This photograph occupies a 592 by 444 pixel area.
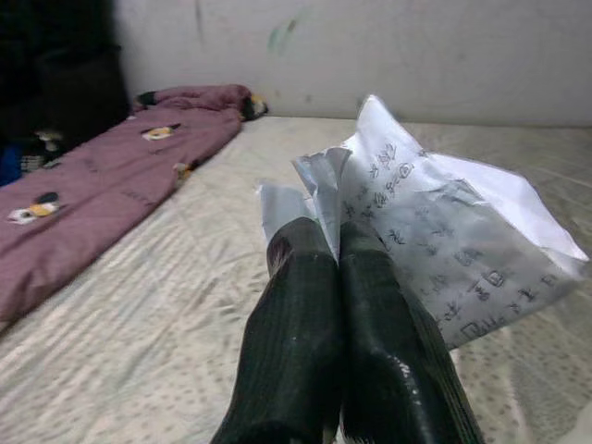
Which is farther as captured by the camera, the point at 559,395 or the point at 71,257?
the point at 71,257

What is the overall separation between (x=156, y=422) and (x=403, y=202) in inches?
18.62

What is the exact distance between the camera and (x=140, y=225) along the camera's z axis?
0.835 metres

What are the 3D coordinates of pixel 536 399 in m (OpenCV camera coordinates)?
(0.286, 0.213, 0.448)

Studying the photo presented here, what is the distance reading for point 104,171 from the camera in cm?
102.7

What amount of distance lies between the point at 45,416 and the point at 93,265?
0.307 m

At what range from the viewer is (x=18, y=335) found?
590 mm

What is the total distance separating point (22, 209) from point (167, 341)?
0.602 metres

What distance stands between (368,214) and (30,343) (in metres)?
0.654

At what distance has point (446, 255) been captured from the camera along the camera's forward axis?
0.095 metres

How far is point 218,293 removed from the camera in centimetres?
63.4

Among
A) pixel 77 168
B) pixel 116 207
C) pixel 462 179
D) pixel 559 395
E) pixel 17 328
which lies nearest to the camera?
pixel 462 179

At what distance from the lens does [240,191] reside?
0.927 m

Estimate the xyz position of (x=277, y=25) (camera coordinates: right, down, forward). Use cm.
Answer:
(-5.9, -65.4, 126.6)

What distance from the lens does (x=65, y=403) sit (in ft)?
1.588

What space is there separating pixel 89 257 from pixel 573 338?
814 millimetres

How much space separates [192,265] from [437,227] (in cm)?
65.2

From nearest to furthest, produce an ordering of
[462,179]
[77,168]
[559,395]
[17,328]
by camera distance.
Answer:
[462,179]
[559,395]
[17,328]
[77,168]

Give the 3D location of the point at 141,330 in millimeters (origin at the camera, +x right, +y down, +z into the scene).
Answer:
(-235, 170, 577)

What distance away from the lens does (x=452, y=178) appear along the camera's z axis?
0.094 meters

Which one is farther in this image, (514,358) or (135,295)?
(135,295)

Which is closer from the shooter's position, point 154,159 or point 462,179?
point 462,179

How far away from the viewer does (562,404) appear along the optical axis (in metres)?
0.442
